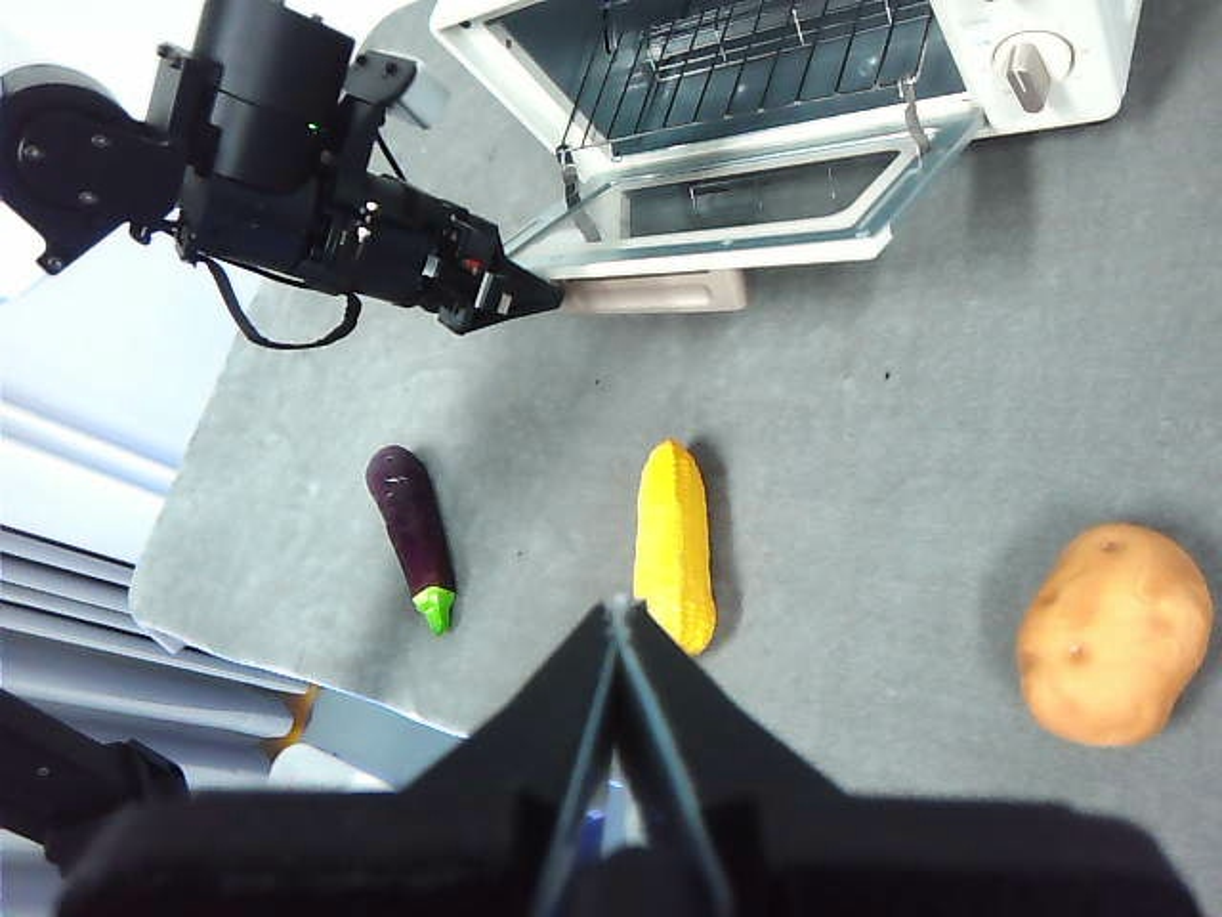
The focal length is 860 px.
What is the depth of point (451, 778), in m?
0.078
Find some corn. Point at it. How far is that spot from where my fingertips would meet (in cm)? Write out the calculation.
Where the fingertips would meet: pixel (625, 622), depth ≈ 13.4 cm
Corn: pixel (673, 583), depth ≈ 47.8 cm
Forward = object depth - fingertip depth = 47.8 - 13.4 = 34.4 cm
Right of the fingertips ≈ 2.6 cm
Down from the fingertips ≈ 4.5 cm
Total distance = sqrt(forward^2 + right^2 + down^2) = sqrt(34.4^2 + 2.6^2 + 4.5^2) = 34.8 cm
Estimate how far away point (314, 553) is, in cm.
74.3
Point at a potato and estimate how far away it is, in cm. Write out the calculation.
Location: (1114, 635)
Edge pixels: (1055, 734), (1171, 541)
Size in pixels = sqrt((1171 - 1055)^2 + (734 - 541)^2) = 225 px
True size ≈ 9.1 cm
Distance from the camera = focal length * true size / size in pixels = 860 * 9.1 / 225 = 34.8 cm
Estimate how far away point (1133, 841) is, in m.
0.055
